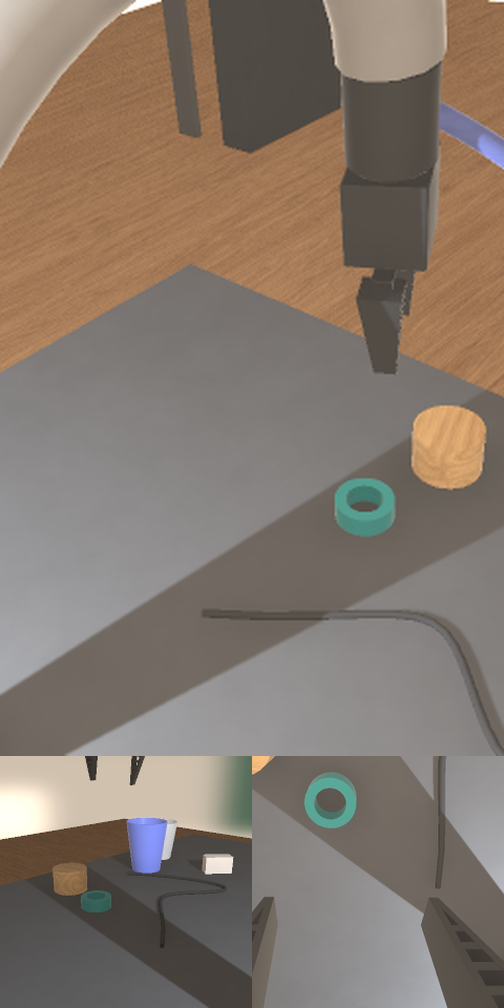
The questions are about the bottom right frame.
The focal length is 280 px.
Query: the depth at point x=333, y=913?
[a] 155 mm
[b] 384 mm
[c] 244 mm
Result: b
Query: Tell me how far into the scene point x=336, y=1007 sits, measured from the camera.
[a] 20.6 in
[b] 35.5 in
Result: a
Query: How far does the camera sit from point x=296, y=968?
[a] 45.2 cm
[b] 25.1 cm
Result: a
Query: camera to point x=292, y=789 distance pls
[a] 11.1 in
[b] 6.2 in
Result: a
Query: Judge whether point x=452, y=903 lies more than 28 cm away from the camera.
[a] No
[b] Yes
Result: b
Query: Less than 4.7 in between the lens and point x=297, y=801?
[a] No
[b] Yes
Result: a
